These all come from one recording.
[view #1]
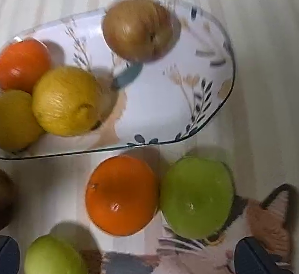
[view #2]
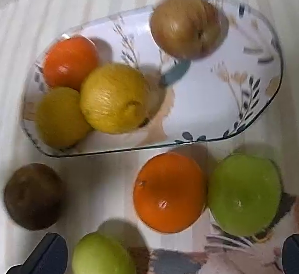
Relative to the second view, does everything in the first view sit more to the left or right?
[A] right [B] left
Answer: B
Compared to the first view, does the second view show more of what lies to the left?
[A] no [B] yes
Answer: B
